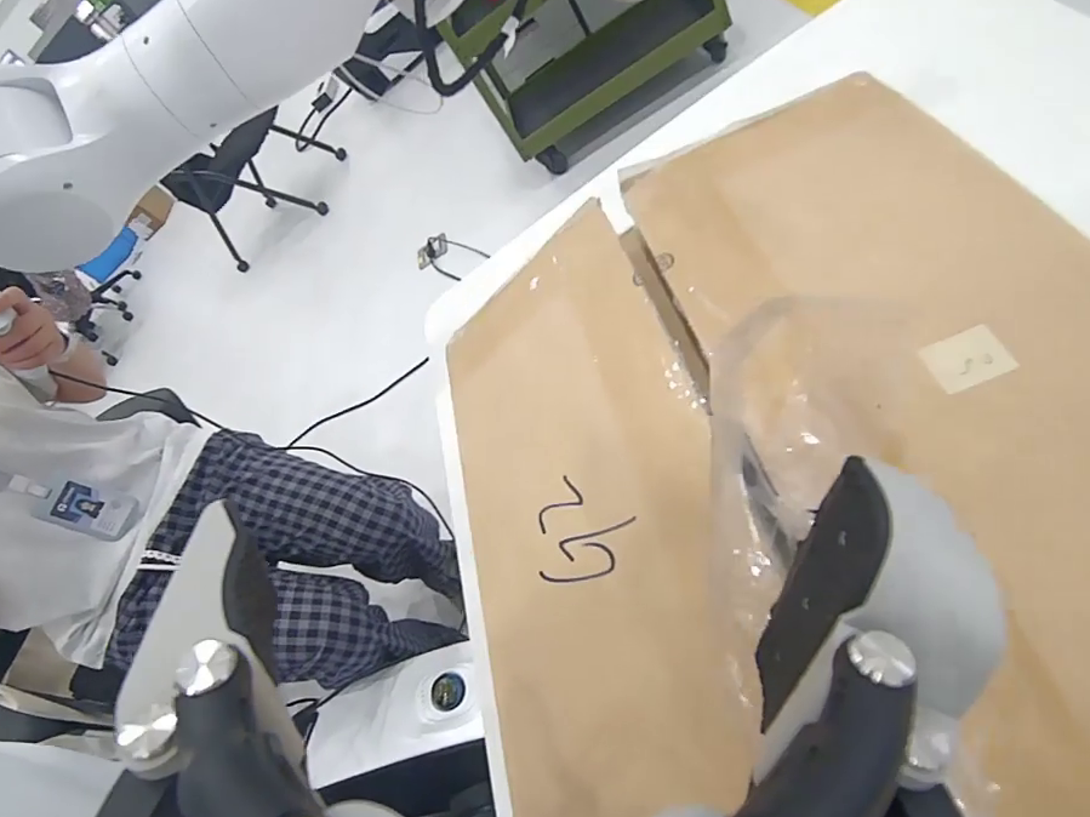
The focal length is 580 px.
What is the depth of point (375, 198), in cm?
223.6
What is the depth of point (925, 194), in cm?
19.7
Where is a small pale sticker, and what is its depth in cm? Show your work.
Position in the image: (970, 358)
Edges: (932, 374), (1002, 344)
Apparent size = √((1002 - 932)² + (374 - 344)²) = 76 px
Physical size ≈ 2.1 cm
Distance = focal length × physical size / apparent size = 580 × 2.1 / 76 = 16.0 cm
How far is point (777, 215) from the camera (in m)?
0.229
